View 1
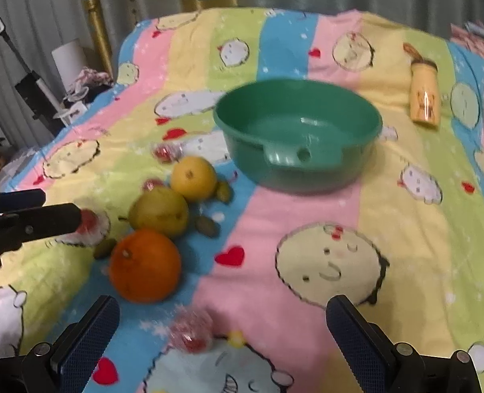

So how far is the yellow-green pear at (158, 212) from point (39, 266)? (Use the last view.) 0.191 m
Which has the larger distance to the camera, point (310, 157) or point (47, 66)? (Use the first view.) point (47, 66)
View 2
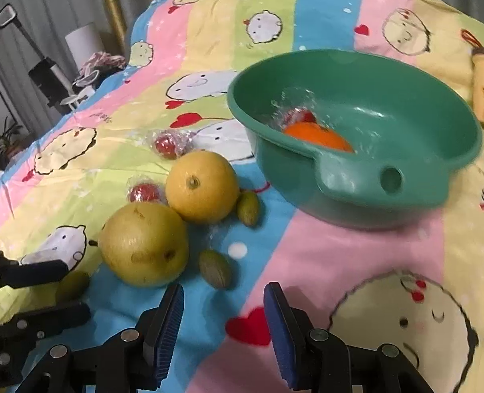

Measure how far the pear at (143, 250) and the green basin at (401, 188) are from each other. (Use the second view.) 0.131 m
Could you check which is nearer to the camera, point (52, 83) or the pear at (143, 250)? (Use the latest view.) the pear at (143, 250)
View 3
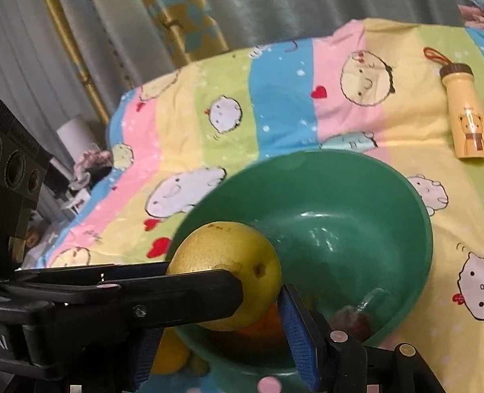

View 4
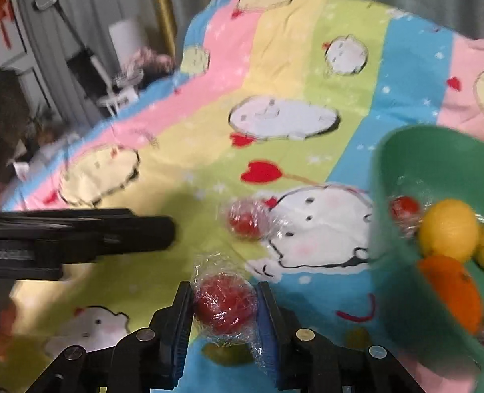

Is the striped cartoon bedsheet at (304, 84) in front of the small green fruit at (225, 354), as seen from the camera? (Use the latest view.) no
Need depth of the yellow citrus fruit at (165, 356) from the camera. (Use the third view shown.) 0.154 m
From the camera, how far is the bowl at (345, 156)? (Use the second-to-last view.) 0.219 m
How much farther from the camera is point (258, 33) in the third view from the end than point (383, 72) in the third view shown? 0.111 m
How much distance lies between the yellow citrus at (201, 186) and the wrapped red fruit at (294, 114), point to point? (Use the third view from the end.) 0.123 m
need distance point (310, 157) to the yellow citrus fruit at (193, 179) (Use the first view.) 0.117 m
